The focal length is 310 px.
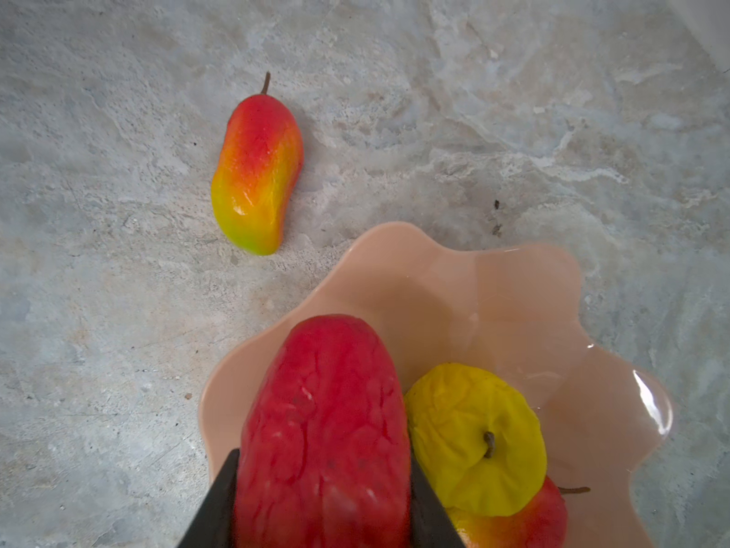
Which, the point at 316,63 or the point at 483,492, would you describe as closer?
the point at 483,492

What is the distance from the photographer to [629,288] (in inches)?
10.60

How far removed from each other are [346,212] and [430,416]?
128 mm

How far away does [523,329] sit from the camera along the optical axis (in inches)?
7.90

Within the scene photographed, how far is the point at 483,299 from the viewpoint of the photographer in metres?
0.20

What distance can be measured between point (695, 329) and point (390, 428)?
1.114ft

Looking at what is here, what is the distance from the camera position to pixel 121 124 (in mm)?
178

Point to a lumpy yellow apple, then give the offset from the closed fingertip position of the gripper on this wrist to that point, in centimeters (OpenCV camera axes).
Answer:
(472, 436), offset (5.6, 1.5, 4.8)

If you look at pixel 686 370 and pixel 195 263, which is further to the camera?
pixel 686 370

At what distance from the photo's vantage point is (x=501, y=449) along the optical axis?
0.14 metres

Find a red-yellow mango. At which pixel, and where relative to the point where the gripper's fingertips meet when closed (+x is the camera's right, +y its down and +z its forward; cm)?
[256,165], offset (-4.9, -10.7, 6.9)

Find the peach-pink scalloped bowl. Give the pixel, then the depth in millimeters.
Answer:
[481,293], 196 millimeters

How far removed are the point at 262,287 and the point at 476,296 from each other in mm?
134

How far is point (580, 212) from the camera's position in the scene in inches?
10.37

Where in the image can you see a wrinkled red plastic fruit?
(325, 403)

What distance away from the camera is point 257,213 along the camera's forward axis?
0.539 feet

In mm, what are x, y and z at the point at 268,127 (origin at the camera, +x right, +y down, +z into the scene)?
(-53, -73, 165)

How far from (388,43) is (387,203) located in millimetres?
113

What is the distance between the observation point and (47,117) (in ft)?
0.55

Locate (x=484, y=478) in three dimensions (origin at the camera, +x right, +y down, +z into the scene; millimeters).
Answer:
(53, 85, 139)

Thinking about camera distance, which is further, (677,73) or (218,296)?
(677,73)
